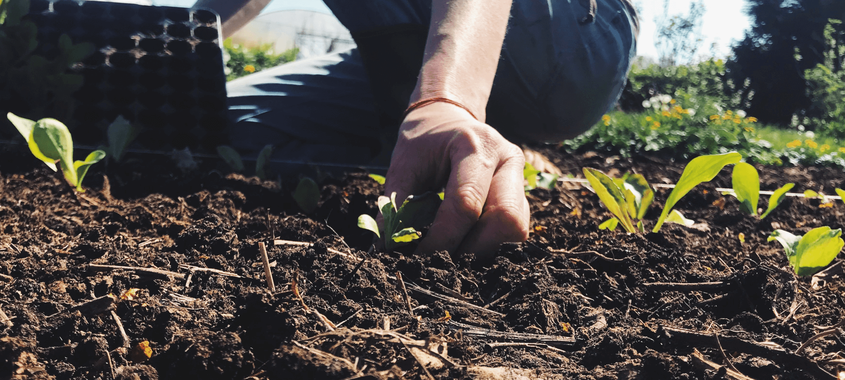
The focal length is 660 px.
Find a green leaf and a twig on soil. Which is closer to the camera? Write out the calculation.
Green leaf: at (695, 178), depth ≈ 52.5 cm
Twig on soil: at (512, 336), depth ≈ 37.9 cm
Depths: 37.9 < 52.5
Answer: twig on soil
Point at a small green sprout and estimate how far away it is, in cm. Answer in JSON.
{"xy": [55, 147], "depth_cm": 55.0}
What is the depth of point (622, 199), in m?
0.566
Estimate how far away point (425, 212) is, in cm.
49.7
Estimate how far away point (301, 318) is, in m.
0.347
